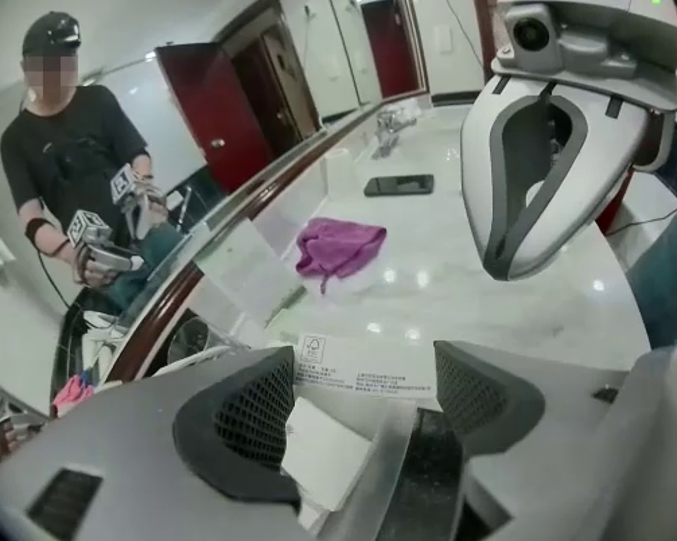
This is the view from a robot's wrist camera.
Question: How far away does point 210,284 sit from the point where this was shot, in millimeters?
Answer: 284 millimeters

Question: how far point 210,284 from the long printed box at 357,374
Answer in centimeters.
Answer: 27.8 centimeters

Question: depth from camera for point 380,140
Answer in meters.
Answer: 0.658 meters

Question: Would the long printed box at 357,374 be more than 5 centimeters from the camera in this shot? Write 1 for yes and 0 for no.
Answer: 1

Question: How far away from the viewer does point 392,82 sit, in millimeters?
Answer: 815 millimeters

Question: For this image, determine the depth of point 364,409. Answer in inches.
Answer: 6.4 inches

